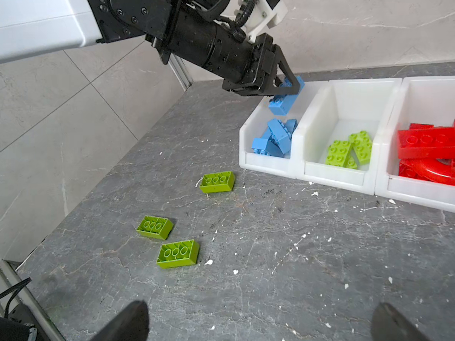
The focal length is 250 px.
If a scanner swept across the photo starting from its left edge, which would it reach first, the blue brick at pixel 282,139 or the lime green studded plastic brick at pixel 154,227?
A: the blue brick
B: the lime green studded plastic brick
B
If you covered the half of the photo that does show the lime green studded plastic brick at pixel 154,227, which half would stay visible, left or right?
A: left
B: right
B
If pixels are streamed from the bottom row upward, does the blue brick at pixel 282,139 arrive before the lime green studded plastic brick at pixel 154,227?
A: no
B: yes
A
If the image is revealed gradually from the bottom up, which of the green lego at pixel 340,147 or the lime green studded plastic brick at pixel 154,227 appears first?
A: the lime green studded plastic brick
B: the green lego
A
